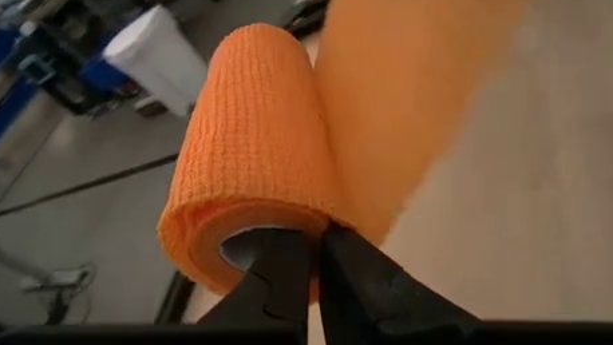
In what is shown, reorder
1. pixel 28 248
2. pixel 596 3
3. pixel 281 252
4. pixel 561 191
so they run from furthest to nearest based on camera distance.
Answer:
pixel 28 248, pixel 596 3, pixel 561 191, pixel 281 252

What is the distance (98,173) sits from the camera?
305.8 cm

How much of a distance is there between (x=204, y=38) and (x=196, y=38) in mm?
159

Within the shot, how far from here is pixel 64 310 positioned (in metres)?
2.166

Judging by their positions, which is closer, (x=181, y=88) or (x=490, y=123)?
(x=490, y=123)

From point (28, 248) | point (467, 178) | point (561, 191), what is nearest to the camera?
point (561, 191)

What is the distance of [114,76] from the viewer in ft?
9.568

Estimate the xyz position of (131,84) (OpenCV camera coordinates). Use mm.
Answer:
(-1300, -651, 3112)

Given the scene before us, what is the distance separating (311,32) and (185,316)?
45.4 centimetres

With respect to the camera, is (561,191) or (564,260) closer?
(564,260)

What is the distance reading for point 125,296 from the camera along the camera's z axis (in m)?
1.951

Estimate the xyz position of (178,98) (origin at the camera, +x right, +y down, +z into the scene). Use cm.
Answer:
(-81.9, -47.4, 270.4)

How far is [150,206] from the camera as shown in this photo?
7.636 ft

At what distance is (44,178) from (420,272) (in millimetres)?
4127

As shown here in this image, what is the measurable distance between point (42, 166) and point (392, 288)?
15.271ft

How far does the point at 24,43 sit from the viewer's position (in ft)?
10.622

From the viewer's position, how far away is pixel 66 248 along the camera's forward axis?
259.9cm

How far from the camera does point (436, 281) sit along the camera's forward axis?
31.9 cm

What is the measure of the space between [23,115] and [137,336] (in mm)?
5896

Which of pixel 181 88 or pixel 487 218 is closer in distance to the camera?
pixel 487 218

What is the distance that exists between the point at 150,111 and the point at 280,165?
3.243 metres

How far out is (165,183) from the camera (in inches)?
94.54

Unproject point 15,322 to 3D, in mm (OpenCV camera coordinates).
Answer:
(-1683, 872, 2382)
